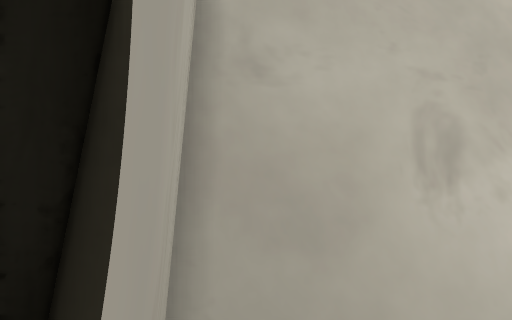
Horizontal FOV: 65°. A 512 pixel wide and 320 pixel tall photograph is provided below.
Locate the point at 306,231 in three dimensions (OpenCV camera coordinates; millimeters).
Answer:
(54, 76, 427)

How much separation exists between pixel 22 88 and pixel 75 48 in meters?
0.12

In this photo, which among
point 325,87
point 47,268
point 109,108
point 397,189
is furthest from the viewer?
point 325,87

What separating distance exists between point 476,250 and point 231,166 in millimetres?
296

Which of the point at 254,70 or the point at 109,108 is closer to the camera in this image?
the point at 109,108

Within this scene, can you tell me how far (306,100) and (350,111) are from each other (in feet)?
0.19

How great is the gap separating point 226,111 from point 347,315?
0.831 feet

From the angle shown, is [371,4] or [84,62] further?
[371,4]

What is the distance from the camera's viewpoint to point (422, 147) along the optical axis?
498 millimetres

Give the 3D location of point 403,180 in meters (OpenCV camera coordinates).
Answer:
(0.175, 0.024, 0.475)

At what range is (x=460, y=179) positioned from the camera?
1.612 feet

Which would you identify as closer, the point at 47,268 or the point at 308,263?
the point at 47,268

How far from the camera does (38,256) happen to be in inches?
12.19

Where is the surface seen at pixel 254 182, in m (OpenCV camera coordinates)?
(-0.002, 0.024, 0.436)

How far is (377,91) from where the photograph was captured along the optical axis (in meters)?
0.52

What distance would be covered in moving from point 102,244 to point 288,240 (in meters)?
0.18

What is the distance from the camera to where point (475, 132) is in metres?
0.52

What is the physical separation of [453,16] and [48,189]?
587 millimetres

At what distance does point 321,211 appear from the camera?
43.9 centimetres

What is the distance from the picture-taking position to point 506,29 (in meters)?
0.61

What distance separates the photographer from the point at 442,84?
21.38 inches

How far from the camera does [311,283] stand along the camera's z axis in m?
0.41

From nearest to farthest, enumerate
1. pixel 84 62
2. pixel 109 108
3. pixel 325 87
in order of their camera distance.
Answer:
pixel 84 62, pixel 109 108, pixel 325 87
